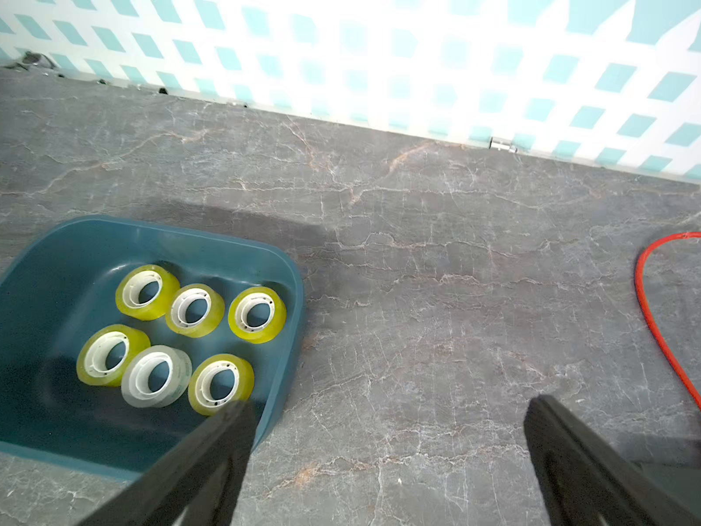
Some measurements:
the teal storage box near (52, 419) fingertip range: 0.338 metres
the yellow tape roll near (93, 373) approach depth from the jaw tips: 0.123 metres
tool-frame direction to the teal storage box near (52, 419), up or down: down
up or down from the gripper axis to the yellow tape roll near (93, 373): down
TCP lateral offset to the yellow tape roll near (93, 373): 0.262 metres to the left
